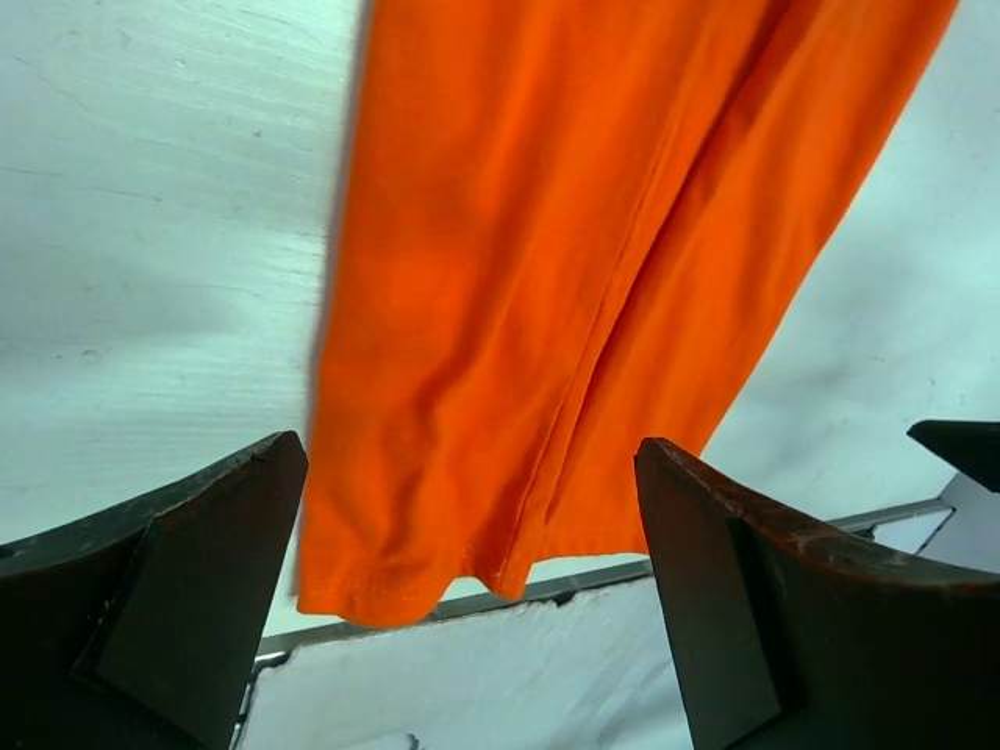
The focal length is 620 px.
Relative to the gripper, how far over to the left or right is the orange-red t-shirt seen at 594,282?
0.043 m right
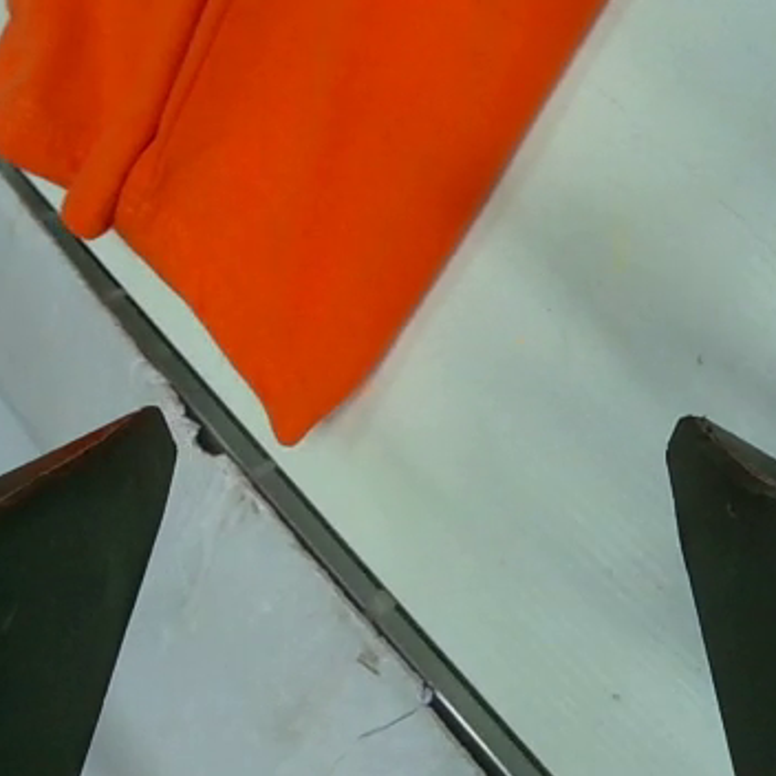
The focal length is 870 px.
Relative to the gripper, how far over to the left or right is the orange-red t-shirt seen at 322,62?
0.032 m left
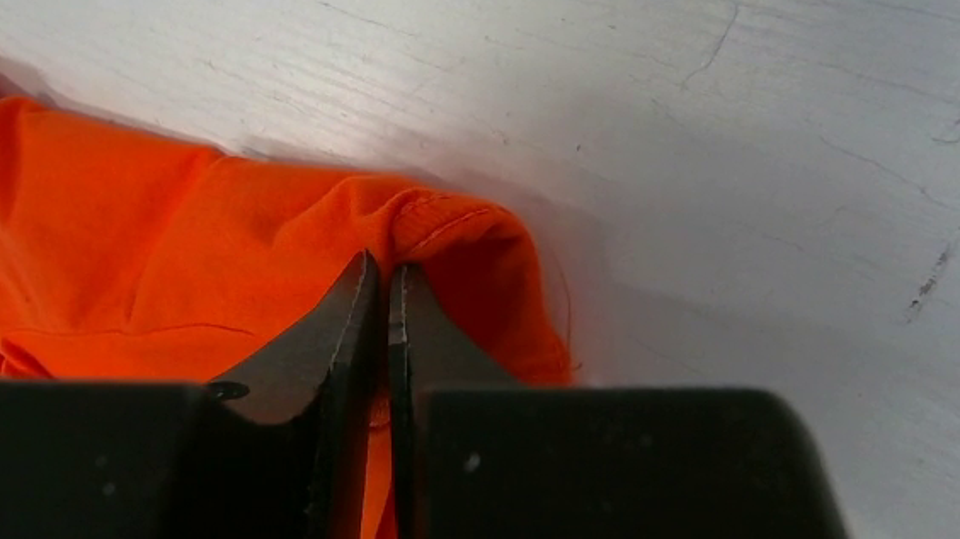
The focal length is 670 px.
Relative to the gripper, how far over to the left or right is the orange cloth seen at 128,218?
0.085 m left
